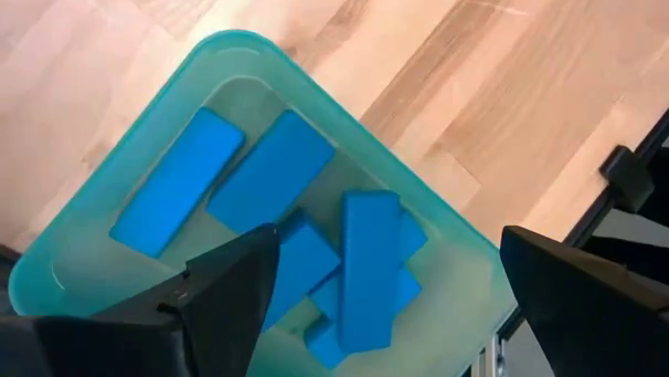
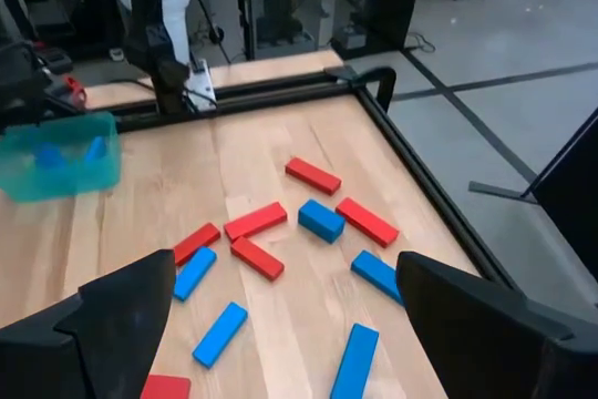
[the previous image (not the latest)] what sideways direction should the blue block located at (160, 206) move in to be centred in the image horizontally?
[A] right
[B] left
[A]
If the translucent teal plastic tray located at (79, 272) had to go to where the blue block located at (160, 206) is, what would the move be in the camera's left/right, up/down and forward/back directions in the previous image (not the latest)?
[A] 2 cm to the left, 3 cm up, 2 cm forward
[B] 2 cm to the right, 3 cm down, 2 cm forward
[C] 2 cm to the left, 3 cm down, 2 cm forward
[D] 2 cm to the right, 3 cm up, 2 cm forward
[D]
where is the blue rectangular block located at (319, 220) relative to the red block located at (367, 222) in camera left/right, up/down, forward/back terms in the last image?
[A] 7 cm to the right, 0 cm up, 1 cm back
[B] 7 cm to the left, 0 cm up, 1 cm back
[B]
